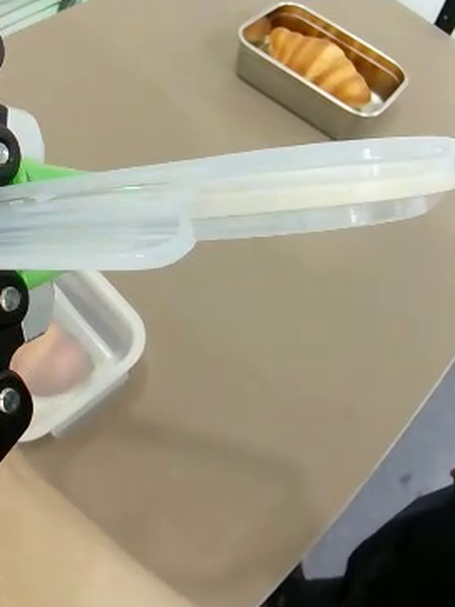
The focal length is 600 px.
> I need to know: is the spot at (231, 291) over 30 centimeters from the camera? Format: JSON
{"result": true}
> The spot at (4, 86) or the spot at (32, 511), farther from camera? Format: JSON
{"result": "spot at (4, 86)"}
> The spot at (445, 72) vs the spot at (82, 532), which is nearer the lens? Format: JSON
{"result": "spot at (82, 532)"}
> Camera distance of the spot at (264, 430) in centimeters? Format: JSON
{"result_cm": 47.3}
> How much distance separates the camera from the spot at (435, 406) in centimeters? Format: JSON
{"result_cm": 150.7}
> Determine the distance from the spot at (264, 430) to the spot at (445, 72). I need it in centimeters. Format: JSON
{"result_cm": 57.4}
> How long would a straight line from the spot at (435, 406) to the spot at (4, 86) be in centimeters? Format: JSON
{"result_cm": 130.3}
